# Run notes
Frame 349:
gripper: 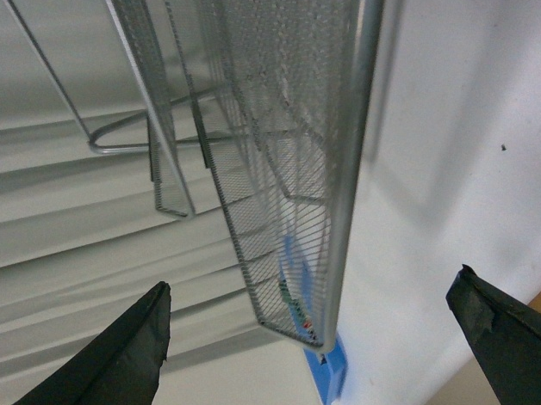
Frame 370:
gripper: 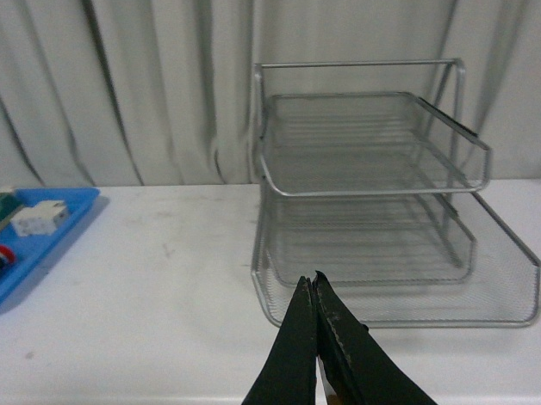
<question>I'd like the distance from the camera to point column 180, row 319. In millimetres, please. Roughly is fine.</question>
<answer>438 millimetres</answer>
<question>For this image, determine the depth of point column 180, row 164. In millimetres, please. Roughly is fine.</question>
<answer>699 millimetres</answer>
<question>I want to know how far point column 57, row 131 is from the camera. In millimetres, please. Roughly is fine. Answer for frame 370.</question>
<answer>660 millimetres</answer>
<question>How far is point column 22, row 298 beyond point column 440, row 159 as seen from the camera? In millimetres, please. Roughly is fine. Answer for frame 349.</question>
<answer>469 millimetres</answer>
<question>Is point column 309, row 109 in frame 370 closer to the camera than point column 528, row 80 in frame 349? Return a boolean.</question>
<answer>false</answer>
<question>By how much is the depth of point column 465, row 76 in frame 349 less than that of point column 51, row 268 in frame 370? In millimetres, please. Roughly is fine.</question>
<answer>357 millimetres</answer>
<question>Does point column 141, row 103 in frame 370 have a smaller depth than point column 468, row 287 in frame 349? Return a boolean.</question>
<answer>false</answer>
